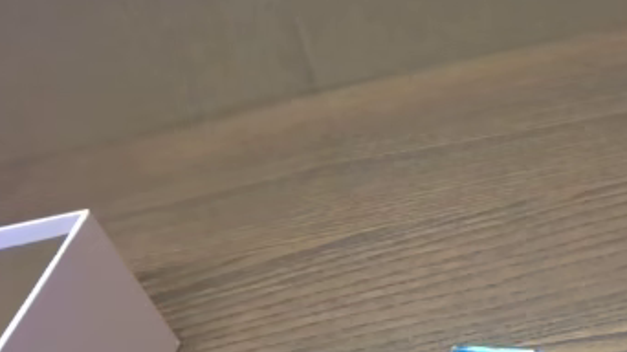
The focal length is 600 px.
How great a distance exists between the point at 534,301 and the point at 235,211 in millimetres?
256

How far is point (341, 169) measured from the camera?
19.29 inches

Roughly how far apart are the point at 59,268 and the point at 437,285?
0.197 meters

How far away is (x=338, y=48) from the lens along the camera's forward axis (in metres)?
0.610

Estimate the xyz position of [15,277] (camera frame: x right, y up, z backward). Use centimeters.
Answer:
(-16.2, -5.7, -35.2)

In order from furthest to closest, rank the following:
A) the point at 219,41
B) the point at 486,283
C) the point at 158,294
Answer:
the point at 219,41, the point at 158,294, the point at 486,283

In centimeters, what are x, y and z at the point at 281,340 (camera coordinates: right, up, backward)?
(-1.8, -9.6, -34.7)

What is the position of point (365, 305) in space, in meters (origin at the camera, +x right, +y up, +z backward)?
(0.032, -0.077, -0.349)

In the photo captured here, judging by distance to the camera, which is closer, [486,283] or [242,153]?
[486,283]

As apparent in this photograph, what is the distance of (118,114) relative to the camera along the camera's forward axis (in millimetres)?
673

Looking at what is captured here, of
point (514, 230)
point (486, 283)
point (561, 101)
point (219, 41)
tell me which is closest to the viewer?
point (486, 283)

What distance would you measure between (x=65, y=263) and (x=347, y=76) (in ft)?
1.289

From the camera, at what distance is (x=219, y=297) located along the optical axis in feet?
1.310

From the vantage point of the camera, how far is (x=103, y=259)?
1.047 feet

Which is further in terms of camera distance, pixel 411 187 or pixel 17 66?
pixel 17 66

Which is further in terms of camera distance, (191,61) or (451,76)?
(191,61)

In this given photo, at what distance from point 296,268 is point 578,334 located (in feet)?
0.619

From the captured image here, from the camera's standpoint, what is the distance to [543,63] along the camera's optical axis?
0.543 metres

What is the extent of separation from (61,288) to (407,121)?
0.328 m

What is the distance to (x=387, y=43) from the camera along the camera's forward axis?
60.1cm

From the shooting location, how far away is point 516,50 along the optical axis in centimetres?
58.3

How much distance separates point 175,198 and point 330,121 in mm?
157

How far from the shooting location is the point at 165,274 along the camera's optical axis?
0.442 meters
